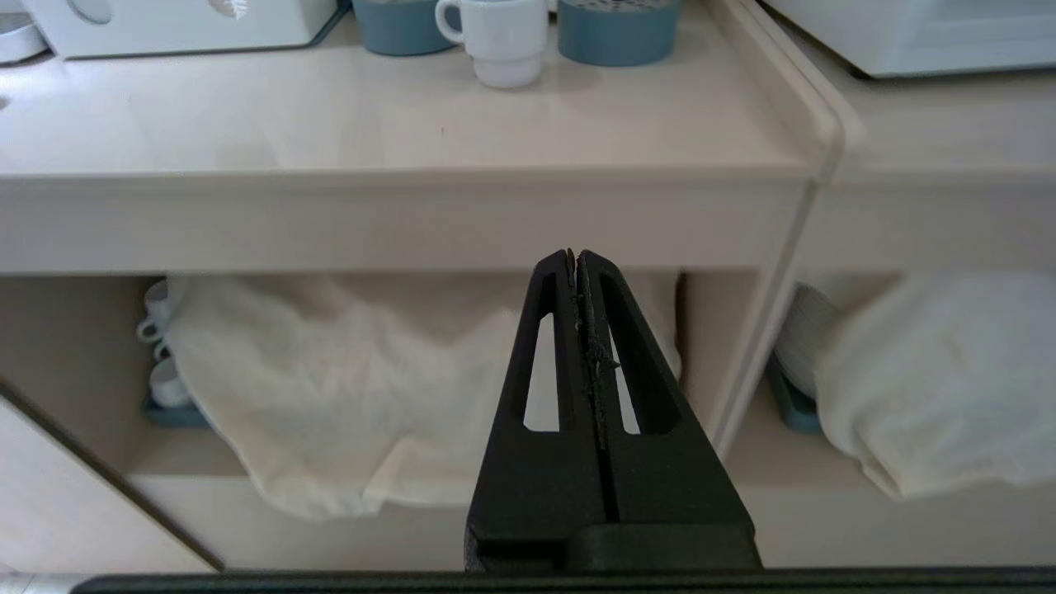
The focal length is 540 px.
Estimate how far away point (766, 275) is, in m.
0.46
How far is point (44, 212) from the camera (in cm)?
42.8
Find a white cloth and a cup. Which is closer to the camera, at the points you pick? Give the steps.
White cloth: at (342, 365), depth ≈ 71.5 cm
Cup: at (170, 393), depth ≈ 79.1 cm
Comparison: 71.5 < 79.1
Answer: white cloth
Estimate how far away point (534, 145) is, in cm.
40.7
